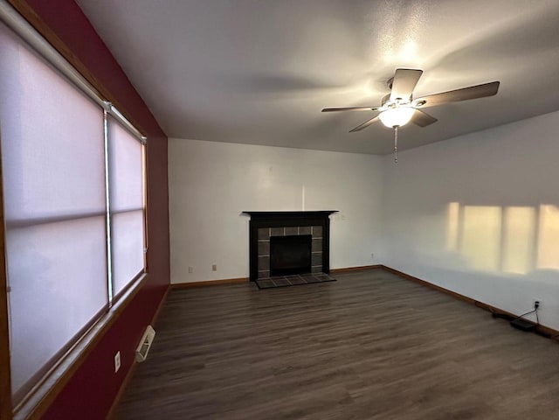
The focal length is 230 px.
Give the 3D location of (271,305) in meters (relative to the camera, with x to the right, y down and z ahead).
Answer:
(-0.12, 1.36, 3.21)

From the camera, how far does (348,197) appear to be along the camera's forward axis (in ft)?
15.8

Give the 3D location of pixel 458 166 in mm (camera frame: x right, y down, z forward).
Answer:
(2804, -675, 3533)

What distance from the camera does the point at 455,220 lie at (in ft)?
11.8

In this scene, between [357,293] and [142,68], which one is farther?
[357,293]

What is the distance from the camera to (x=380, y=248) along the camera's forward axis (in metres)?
5.08

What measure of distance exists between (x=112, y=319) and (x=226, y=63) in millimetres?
1933

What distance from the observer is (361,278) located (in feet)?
14.3

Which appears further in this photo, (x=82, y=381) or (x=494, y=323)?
(x=494, y=323)

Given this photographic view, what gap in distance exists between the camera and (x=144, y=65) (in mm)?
1664

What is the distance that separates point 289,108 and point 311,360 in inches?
99.0

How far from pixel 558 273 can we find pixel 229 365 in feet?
12.1

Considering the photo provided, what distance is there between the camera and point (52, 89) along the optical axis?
1.03 metres

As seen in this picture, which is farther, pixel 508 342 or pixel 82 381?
pixel 508 342

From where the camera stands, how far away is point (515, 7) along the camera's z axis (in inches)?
45.9

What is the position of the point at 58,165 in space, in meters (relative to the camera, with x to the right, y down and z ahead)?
(-1.03, -0.21, 1.05)

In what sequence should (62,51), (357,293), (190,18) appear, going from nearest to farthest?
(62,51) → (190,18) → (357,293)

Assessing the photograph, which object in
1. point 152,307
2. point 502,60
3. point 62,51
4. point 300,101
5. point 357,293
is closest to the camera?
point 62,51

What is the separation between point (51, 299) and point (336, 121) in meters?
2.93

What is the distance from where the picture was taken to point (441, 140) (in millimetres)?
3750

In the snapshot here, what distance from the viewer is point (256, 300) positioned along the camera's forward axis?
337 cm

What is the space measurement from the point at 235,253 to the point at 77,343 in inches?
116

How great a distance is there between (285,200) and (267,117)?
1.93 metres
